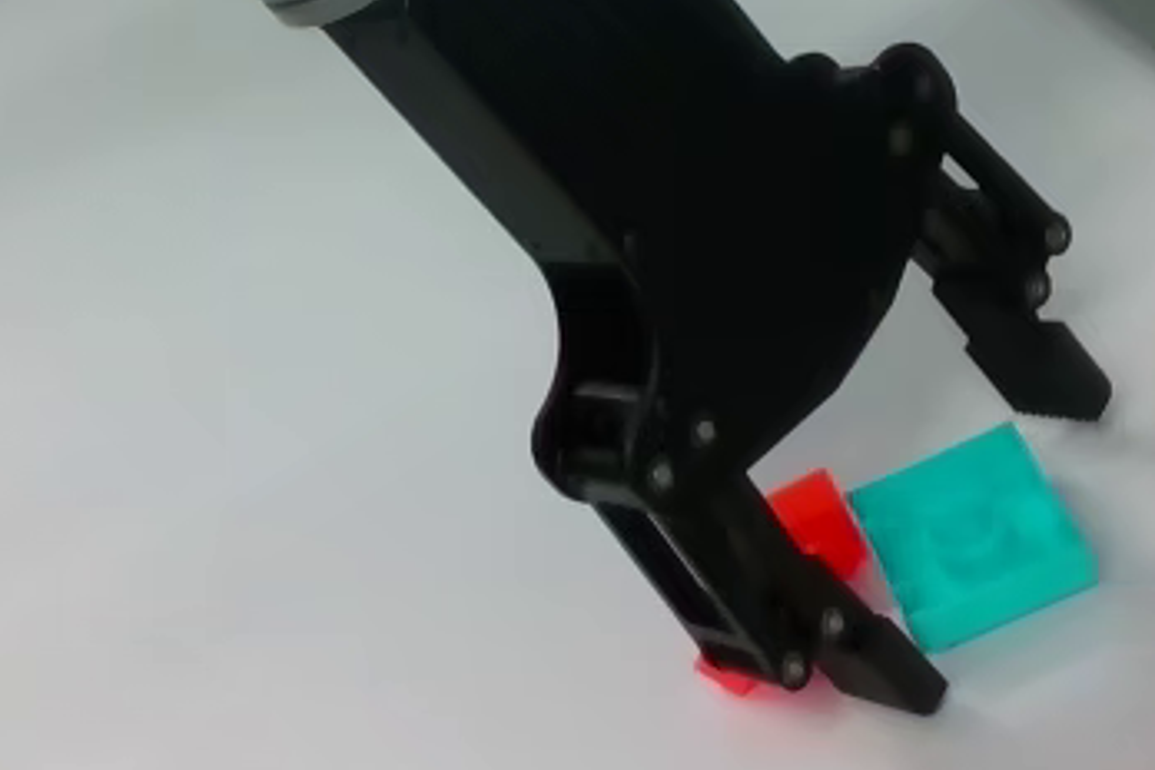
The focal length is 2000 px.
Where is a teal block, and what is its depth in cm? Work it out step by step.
Position in the image: (984, 532)
Edge pixels: (885, 576), (1061, 498)
Size in pixels = sqrt((1061 - 885)^2 + (576 - 498)^2) = 193 px
True size ≈ 3.2 cm
Distance = focal length * true size / size in pixels = 2000 * 3.2 / 193 = 33.2 cm
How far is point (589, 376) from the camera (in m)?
0.284
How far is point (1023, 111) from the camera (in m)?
0.430
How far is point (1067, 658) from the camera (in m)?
0.323
